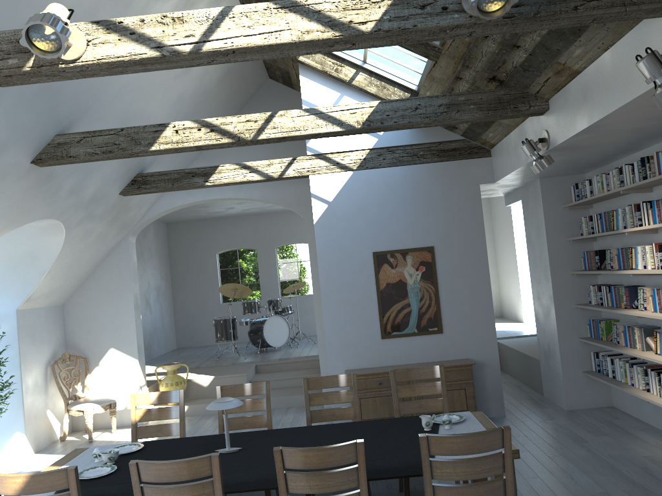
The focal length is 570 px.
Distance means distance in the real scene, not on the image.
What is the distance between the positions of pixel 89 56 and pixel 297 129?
219 cm

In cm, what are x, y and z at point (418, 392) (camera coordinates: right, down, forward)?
(74, 123, 487)

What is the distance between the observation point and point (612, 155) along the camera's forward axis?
5683mm

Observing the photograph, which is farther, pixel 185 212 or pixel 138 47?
pixel 185 212

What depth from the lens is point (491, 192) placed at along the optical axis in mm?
7867

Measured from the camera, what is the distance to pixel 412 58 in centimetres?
614

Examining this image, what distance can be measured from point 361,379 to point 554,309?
2.45m

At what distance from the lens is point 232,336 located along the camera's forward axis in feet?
34.6

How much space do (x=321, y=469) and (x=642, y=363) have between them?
13.4 feet

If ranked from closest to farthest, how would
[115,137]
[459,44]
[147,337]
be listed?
[459,44]
[115,137]
[147,337]

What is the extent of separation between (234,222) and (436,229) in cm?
745

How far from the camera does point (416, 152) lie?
6.95 metres

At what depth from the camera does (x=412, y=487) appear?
331cm

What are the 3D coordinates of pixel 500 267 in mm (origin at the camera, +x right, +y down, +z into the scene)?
(3821, 444, 12908)

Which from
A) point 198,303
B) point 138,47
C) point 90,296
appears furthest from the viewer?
point 198,303

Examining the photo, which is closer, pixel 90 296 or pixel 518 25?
pixel 518 25

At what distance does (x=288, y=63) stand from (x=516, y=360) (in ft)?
17.7

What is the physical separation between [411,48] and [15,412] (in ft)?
20.5

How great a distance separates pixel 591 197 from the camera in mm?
6047

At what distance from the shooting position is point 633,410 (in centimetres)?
624

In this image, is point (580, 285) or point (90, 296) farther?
point (90, 296)

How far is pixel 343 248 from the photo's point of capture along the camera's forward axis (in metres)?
6.91

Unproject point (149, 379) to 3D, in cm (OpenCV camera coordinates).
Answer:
(-293, 211, 922)
